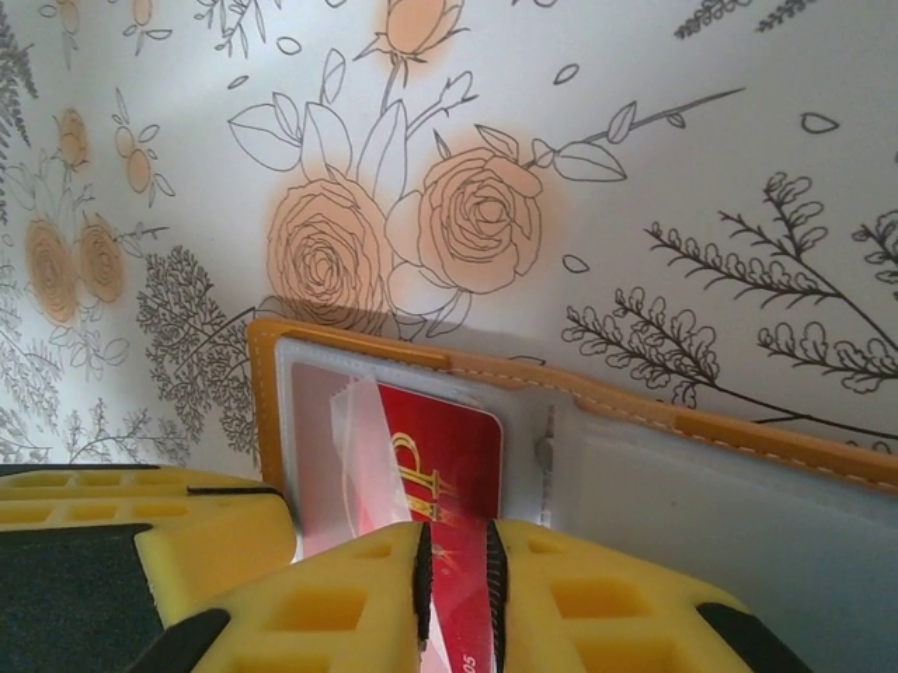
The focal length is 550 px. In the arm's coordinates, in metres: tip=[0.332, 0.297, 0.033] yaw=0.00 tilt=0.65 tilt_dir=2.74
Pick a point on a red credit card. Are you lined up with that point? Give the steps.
Red credit card: at (452, 449)
Spot straight below the gripper: (484, 523)
Error right in the picture ≈ -0.007 m
Error up in the picture ≈ 0.013 m
Picture right, in the arm's axes = (cos(yaw), sin(yaw)) = (cos(0.00), sin(0.00)) = (1.000, 0.000)
Picture up, in the arm's axes = (-sin(yaw), cos(yaw)) = (0.000, 1.000)
Move = error right * picture right + error up * picture up = -0.007 * (1.000, 0.000) + 0.013 * (0.000, 1.000) = (-0.007, 0.013) m
Target = tip + move = (0.332, 0.297) + (-0.007, 0.013) = (0.325, 0.310) m
Length of the move = sqrt((-0.007)^2 + 0.013^2) = 0.015 m
Lined up (within 0.02 m)? 0.015 < 0.02, so yes
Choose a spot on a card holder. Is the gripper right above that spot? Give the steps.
Card holder: at (350, 342)
Spot straight below the gripper: (484, 523)
Error right in the picture ≈ -0.037 m
Error up in the picture ≈ 0.029 m
Picture right, in the arm's axes = (cos(yaw), sin(yaw)) = (cos(0.00), sin(0.00)) = (1.000, 0.000)
Picture up, in the arm's axes = (-sin(yaw), cos(yaw)) = (0.000, 1.000)
Move = error right * picture right + error up * picture up = -0.037 * (1.000, 0.000) + 0.029 * (0.000, 1.000) = (-0.037, 0.029) m
Target = tip + move = (0.332, 0.297) + (-0.037, 0.029) = (0.295, 0.326) m
Length of the move = sqrt((-0.037)^2 + 0.029^2) = 0.047 m
Lined up (within 0.02 m)? 0.047 >= 0.02, so no
